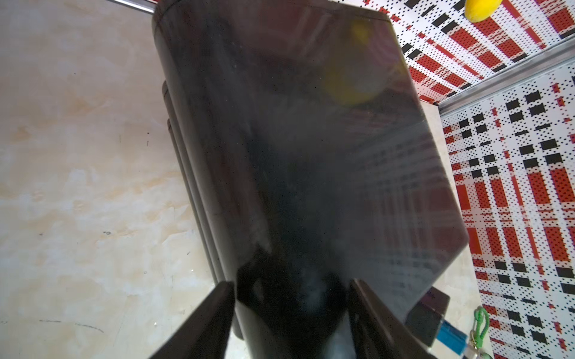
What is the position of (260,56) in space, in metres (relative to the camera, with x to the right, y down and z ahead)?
(-0.016, -0.063, 0.113)

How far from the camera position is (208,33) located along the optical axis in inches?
4.08

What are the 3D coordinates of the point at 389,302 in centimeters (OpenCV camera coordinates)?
(5.7, 6.6, 11.4)

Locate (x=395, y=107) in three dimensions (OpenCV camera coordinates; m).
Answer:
(0.088, -0.054, 0.166)

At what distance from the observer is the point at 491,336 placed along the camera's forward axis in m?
0.532

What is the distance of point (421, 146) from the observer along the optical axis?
0.570ft

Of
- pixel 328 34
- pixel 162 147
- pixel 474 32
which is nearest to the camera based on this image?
pixel 328 34

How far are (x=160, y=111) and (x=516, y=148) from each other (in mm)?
751

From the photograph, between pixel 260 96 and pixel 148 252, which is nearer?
pixel 260 96

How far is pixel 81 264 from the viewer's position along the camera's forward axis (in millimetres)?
188

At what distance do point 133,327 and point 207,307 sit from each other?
0.631ft

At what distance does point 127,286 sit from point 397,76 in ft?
1.043

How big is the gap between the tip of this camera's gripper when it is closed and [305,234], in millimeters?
26

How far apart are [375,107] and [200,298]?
0.252m

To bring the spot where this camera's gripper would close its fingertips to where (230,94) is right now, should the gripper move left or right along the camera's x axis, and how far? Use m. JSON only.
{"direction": "left", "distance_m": 0.029}

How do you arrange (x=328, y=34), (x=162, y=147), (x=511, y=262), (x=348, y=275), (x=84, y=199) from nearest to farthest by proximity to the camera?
1. (x=348, y=275)
2. (x=328, y=34)
3. (x=84, y=199)
4. (x=162, y=147)
5. (x=511, y=262)

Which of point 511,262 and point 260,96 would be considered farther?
point 511,262

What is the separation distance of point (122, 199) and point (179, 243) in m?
0.072

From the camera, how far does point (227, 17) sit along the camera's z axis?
4.30 inches

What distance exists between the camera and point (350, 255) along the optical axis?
10.8 centimetres

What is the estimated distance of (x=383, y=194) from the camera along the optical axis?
13.5 centimetres

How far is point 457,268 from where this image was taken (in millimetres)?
471

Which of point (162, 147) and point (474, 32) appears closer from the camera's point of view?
point (162, 147)

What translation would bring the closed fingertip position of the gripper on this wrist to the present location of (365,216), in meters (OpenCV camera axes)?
(0.046, -0.028, 0.027)

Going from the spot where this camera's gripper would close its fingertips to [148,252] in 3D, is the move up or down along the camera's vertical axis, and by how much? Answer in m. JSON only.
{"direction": "down", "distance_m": 0.024}

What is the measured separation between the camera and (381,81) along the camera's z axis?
164 mm
